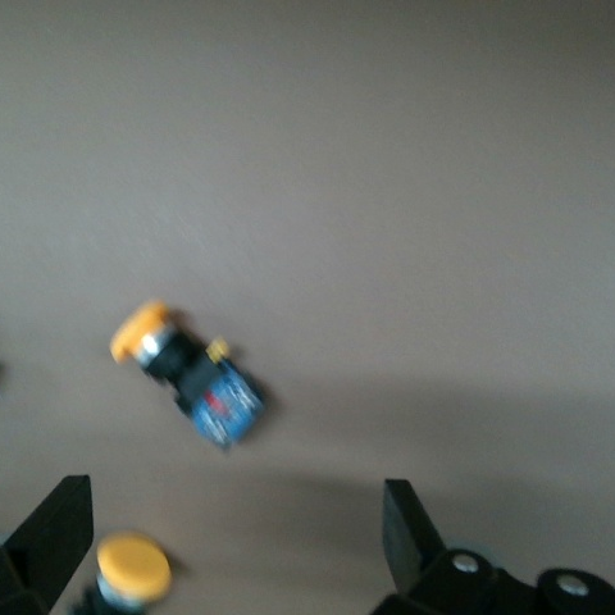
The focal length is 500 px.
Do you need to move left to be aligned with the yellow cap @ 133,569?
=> Yes.
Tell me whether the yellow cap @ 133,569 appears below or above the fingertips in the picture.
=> Below.
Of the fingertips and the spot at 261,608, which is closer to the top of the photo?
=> The fingertips.
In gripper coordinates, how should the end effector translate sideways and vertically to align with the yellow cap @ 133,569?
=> Left by 2.4 in and down by 3.3 in.
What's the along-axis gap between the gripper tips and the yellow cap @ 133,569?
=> 3.2 in.
